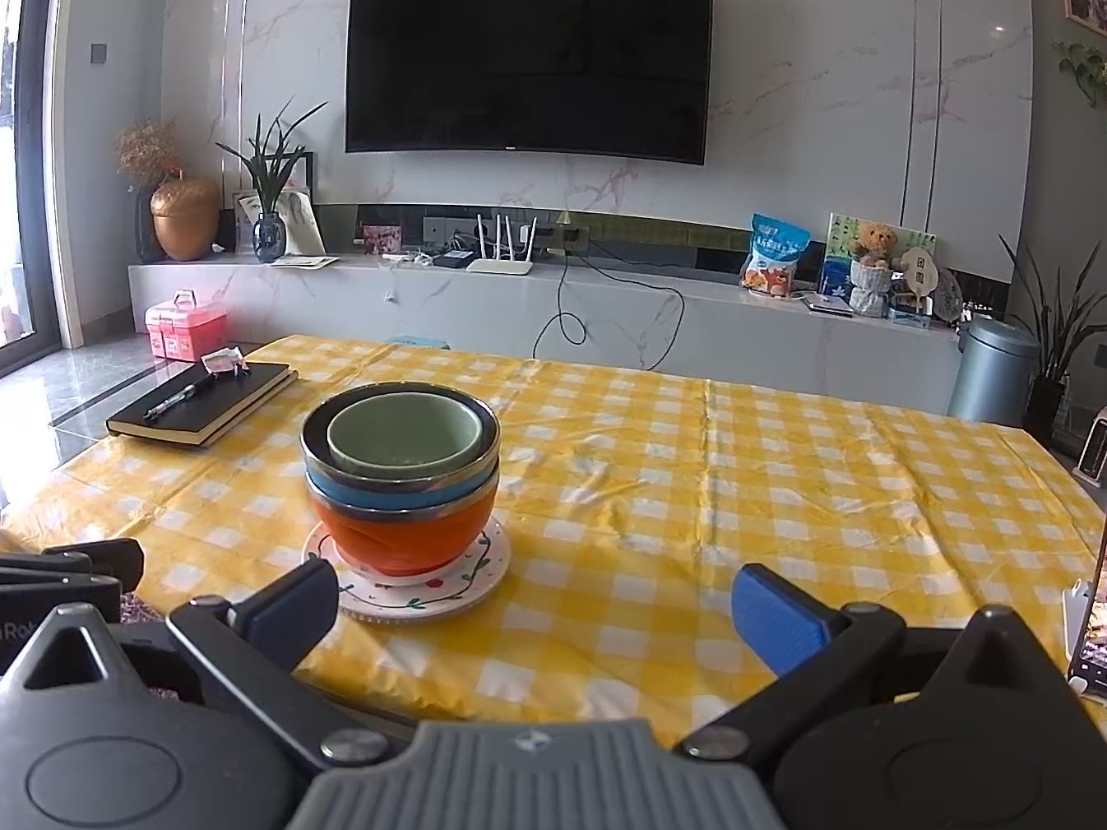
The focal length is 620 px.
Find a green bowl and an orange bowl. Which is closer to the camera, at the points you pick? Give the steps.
Green bowl: pixel (389, 435), depth ≈ 41.3 cm
Orange bowl: pixel (393, 547), depth ≈ 36.0 cm
Depths: 36.0 < 41.3
Closer: orange bowl
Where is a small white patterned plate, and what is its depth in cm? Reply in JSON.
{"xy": [444, 591], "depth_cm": 39.4}
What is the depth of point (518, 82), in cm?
174.6
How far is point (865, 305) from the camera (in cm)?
171.3
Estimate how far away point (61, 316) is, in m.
2.07
